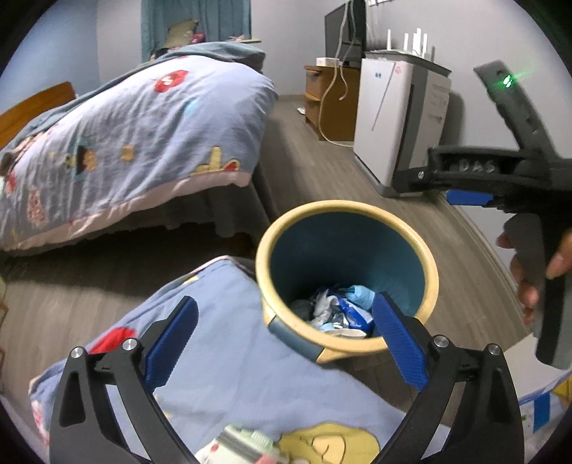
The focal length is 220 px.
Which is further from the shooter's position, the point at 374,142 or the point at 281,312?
the point at 374,142

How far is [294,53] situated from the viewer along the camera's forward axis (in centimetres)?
204.8

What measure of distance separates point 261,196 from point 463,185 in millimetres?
457

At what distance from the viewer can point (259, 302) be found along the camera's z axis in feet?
0.886

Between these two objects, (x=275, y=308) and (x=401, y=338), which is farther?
(x=275, y=308)

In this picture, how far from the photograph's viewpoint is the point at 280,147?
1.231m

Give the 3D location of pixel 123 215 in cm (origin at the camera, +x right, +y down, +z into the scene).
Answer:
(-35.5, -4.4, 38.2)

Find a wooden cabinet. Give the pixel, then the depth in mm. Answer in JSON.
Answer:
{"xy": [331, 99], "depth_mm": 1107}

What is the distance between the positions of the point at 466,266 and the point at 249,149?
78.3 centimetres

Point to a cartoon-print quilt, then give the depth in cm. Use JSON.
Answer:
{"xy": [125, 142], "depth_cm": 34.1}

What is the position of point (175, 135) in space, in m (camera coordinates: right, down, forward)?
(-0.188, -0.170, 0.313)

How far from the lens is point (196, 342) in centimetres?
23.0

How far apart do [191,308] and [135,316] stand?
0.224m

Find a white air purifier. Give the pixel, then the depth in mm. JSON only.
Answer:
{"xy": [400, 117], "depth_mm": 624}

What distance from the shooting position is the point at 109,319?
0.455m

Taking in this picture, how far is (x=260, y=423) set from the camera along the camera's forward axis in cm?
16.5

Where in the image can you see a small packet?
(240, 446)

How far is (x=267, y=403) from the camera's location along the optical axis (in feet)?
0.600

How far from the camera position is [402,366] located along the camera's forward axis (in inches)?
2.78

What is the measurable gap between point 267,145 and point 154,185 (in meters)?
1.040

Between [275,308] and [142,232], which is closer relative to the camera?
[275,308]

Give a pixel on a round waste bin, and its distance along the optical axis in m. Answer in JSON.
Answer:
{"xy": [434, 282], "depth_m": 0.249}
